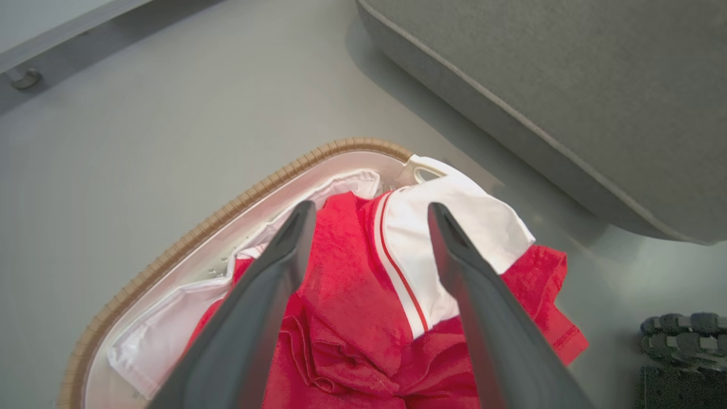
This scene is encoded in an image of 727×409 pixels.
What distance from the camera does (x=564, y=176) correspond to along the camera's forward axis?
341 millimetres

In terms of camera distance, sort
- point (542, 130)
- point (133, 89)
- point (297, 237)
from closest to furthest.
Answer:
point (297, 237) → point (542, 130) → point (133, 89)

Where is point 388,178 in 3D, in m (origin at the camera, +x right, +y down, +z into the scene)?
(0.024, -0.016, 0.261)

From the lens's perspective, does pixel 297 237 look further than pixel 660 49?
No

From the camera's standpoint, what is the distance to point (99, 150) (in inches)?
14.19

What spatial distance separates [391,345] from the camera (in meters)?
0.198

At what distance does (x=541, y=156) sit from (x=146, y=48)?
2.037 feet

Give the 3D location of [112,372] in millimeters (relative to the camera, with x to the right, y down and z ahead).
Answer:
(-164, 116, 169)

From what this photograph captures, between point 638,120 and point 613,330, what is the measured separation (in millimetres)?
304

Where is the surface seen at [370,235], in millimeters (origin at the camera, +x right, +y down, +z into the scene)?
(6, 33, 230)

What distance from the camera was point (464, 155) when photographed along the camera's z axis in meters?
0.438

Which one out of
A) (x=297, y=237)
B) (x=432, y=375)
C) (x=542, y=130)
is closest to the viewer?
(x=297, y=237)

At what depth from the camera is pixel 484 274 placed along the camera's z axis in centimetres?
7.3

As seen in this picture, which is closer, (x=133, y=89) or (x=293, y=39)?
(x=133, y=89)

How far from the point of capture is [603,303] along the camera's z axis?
1.249ft

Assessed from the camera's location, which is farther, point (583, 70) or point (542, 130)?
point (542, 130)

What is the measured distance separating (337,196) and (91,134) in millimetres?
384

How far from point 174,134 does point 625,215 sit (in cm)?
59.1

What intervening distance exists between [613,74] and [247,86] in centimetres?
45.7

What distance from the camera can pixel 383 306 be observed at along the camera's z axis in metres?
0.211

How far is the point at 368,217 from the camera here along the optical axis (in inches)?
9.38

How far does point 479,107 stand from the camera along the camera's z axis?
349mm

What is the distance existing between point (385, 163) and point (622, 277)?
42.6cm
